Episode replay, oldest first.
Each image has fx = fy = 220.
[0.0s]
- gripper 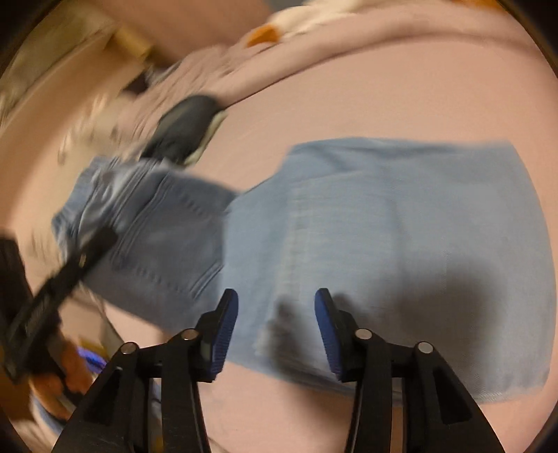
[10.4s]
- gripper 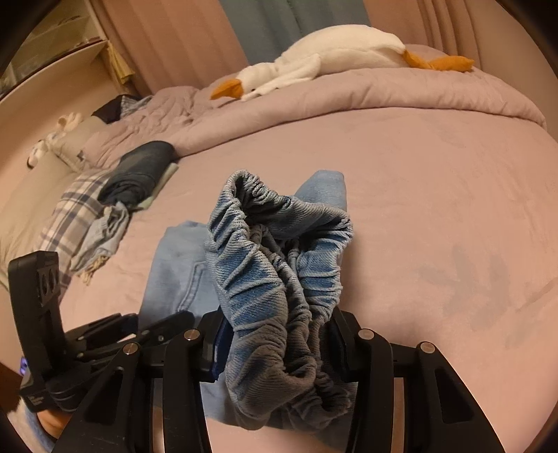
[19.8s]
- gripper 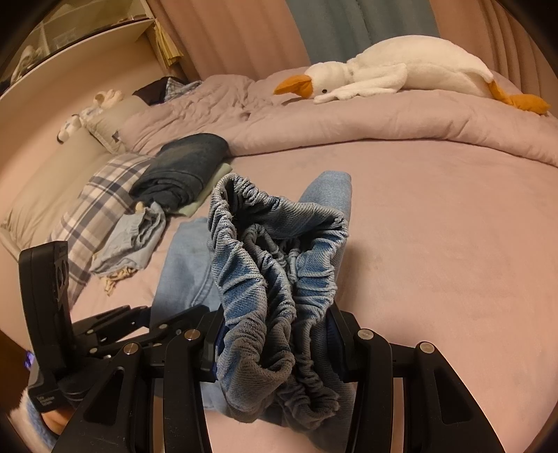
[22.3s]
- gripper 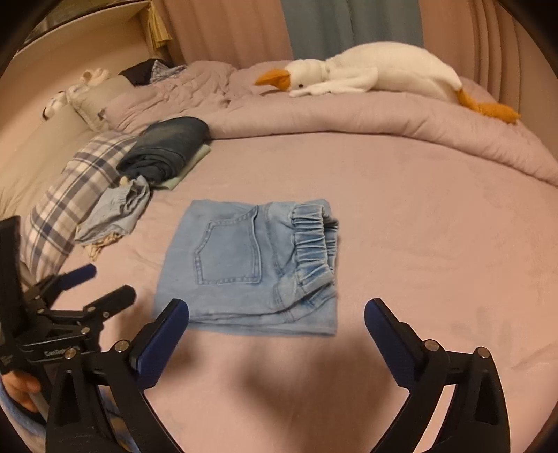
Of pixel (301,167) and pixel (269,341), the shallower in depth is pixel (269,341).
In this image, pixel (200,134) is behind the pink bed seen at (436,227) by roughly 294 mm.
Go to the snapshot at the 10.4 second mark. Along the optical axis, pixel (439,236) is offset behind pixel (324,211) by 72 mm.
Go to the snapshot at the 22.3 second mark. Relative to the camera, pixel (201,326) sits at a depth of 232 mm.
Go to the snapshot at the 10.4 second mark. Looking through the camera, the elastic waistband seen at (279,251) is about 107 mm away.
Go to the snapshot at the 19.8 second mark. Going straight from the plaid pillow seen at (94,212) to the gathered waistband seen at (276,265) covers 663 mm.
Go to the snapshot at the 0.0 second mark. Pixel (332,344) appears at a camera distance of 75 mm.
